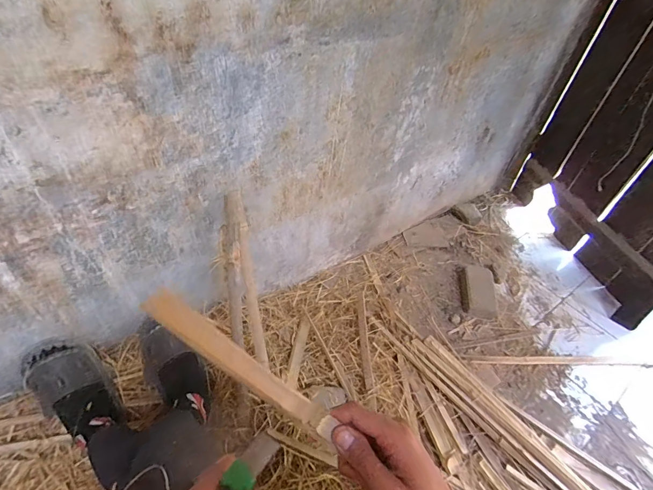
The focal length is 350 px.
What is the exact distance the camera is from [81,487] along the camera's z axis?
2.566 ft

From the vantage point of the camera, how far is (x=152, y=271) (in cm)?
85.5

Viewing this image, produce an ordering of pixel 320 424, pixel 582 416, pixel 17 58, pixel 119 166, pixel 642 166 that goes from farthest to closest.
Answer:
pixel 642 166 > pixel 582 416 > pixel 119 166 > pixel 17 58 > pixel 320 424

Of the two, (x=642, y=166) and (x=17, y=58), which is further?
(x=642, y=166)

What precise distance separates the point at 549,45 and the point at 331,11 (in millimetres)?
976

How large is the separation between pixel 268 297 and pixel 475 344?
2.297ft

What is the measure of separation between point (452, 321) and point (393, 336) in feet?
0.868

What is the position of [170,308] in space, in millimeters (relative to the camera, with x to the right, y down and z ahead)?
(-115, 47, 259)

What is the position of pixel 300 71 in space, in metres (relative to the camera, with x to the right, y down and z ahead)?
(-0.055, -0.378, 0.766)

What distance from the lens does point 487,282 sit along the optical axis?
4.361 ft

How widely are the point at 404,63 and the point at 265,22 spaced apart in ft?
1.346

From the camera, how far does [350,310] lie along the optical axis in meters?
1.164

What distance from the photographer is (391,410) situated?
0.951 meters

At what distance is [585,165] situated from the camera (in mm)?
1443

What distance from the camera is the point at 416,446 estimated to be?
0.312m

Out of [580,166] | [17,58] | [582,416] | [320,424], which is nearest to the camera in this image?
[320,424]

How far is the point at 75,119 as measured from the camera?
57.9 centimetres

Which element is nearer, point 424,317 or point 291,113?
point 291,113

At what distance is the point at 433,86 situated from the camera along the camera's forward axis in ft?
3.453

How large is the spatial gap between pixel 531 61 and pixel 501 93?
16.4 cm

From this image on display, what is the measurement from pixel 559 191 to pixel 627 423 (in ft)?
3.177

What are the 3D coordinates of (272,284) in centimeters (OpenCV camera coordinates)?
(-18.1, 13.2, 117.8)
